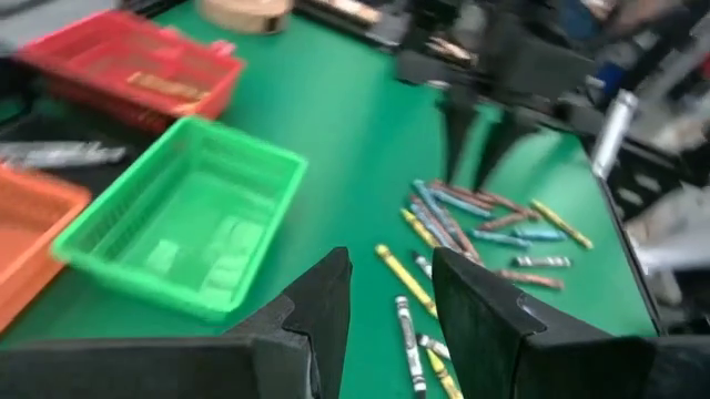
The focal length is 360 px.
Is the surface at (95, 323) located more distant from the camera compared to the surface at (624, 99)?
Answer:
no
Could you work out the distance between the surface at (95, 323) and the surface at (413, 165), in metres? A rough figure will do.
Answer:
0.36 m
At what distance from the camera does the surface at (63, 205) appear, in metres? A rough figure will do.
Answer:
0.23 m
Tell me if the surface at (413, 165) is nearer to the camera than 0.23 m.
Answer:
no
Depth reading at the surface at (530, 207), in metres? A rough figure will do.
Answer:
0.48 m
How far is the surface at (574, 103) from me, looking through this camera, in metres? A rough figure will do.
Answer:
0.30 m
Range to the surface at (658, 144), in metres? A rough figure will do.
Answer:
0.69 m
